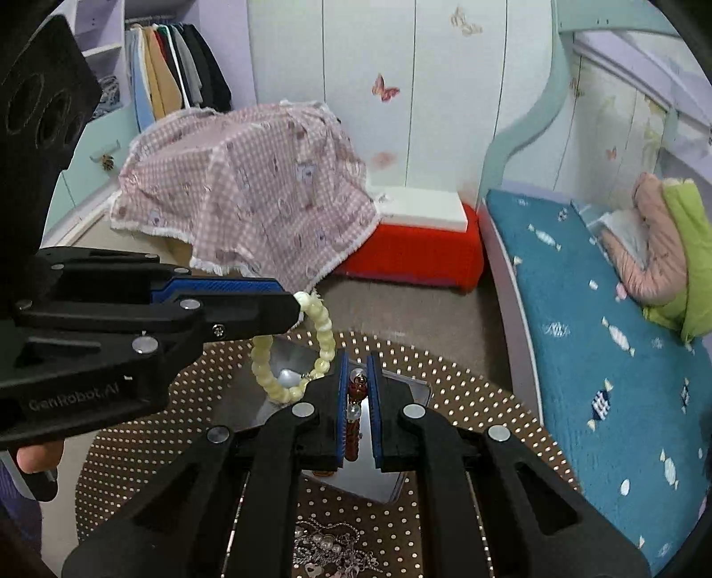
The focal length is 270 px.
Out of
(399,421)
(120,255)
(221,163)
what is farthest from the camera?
(221,163)

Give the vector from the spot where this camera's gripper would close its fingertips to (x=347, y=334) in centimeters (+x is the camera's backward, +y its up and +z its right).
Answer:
(-17.0, -1.3, -1.0)

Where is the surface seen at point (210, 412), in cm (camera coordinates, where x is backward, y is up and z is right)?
(-23.2, -12.5, -14.8)

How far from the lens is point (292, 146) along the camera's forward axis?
82.0cm

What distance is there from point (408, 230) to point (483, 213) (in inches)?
16.34

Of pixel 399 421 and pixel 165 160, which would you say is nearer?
pixel 399 421

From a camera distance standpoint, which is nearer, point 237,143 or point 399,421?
point 399,421

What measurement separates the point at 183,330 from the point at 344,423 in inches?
2.19

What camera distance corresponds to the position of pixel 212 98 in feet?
2.84

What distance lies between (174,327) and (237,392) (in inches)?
6.25

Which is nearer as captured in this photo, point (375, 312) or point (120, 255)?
point (120, 255)

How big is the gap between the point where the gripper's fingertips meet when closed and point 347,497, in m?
0.14

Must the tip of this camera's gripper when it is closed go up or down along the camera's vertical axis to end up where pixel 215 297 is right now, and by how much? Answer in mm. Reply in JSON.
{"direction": "up", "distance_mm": 34}

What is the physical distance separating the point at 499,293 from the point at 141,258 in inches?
39.90

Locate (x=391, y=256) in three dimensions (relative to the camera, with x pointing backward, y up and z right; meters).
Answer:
(-1.180, 0.146, 0.155)

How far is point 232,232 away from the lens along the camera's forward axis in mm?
660

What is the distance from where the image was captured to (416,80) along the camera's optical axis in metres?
0.91

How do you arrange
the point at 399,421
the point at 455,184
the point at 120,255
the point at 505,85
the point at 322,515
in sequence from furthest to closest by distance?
the point at 455,184
the point at 505,85
the point at 322,515
the point at 120,255
the point at 399,421

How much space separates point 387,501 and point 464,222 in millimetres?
1090

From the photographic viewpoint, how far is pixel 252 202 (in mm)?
688

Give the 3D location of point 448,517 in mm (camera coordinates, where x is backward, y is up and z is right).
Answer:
(-40, -48, 19)

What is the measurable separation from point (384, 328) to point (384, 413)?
1.10 meters

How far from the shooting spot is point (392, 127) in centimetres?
109.7

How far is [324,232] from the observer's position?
3.530 feet

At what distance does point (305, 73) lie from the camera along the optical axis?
947 mm

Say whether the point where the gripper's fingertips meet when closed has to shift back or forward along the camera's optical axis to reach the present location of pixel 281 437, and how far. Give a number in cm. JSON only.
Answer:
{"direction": "back", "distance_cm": 6.4}

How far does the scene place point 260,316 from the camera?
0.10 m
